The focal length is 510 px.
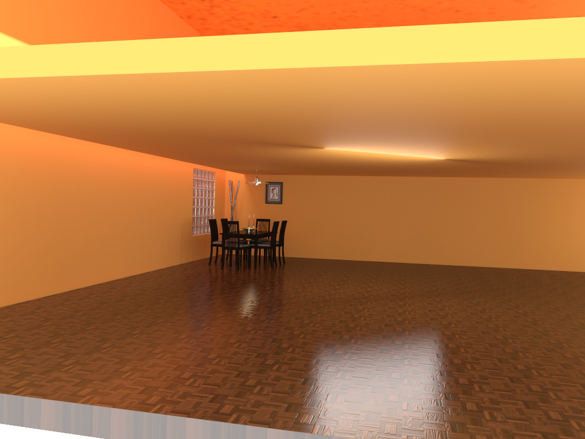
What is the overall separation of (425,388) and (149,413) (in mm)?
1585

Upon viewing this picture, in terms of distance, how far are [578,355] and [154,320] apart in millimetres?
3482

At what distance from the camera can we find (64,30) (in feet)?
18.8

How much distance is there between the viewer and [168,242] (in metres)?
8.41

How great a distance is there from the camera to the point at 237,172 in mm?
10334

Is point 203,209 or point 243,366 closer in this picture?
point 243,366

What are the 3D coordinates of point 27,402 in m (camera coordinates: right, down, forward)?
(-1.43, 0.99, 2.74)

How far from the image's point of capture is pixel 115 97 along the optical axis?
316 cm

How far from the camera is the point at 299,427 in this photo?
2452mm

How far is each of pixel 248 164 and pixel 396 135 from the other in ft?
13.0

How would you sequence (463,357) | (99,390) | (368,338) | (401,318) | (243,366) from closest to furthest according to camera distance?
1. (99,390)
2. (243,366)
3. (463,357)
4. (368,338)
5. (401,318)

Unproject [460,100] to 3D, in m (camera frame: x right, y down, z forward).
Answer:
(0.99, -0.70, 2.97)

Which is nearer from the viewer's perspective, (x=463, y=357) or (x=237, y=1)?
(x=463, y=357)

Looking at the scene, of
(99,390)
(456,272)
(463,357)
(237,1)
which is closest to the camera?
(99,390)

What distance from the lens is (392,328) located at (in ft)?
14.9

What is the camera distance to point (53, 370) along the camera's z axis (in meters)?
3.17

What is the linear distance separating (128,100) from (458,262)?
26.4 ft

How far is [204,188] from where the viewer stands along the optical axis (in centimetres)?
984

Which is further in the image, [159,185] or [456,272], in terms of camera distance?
[456,272]

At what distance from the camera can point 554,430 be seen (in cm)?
249

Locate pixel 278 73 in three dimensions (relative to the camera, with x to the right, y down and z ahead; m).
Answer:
(-0.07, -0.71, 2.48)

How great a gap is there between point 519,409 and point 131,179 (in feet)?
19.4

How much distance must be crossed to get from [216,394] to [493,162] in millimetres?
5135
